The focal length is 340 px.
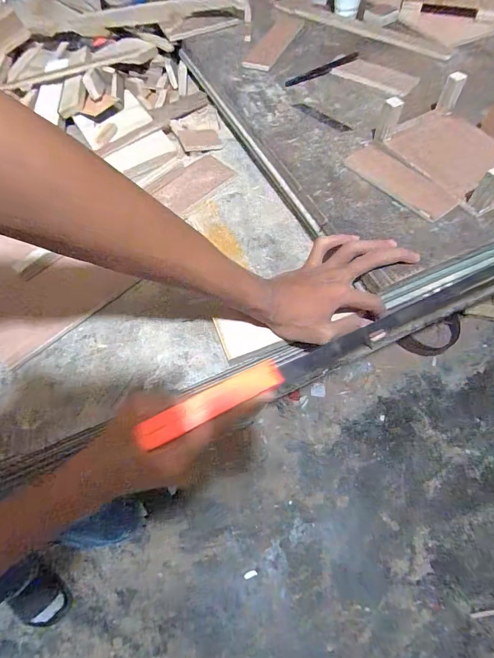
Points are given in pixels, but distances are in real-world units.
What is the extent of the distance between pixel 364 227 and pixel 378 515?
3.088ft

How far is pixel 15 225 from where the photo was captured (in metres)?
0.20

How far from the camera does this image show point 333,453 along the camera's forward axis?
108.2 cm

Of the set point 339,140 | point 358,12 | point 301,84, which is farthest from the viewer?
point 358,12

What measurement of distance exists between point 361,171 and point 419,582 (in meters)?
1.06

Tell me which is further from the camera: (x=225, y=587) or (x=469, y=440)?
(x=469, y=440)

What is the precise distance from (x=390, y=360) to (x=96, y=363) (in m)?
1.05

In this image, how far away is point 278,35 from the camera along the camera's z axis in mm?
623

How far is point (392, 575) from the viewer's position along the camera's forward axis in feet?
3.06

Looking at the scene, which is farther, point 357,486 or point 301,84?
point 357,486

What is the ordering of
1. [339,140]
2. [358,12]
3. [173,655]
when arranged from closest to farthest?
[339,140], [358,12], [173,655]

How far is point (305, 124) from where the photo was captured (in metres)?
0.50

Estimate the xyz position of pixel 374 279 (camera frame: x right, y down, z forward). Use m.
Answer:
(0.139, -0.054, 0.372)

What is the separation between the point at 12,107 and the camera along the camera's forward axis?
0.17 meters

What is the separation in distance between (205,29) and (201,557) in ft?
4.14

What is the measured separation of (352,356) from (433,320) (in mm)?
183

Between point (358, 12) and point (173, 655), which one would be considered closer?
point (358, 12)

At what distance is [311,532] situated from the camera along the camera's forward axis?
38.89 inches

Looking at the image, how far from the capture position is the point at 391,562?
3.114 feet

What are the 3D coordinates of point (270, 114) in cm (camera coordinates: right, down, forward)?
(3.6, -32.9, 52.1)

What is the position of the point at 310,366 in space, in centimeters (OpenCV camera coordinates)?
(12.7, 7.6, 68.5)

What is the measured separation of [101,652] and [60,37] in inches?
58.69

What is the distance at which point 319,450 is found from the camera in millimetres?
1088
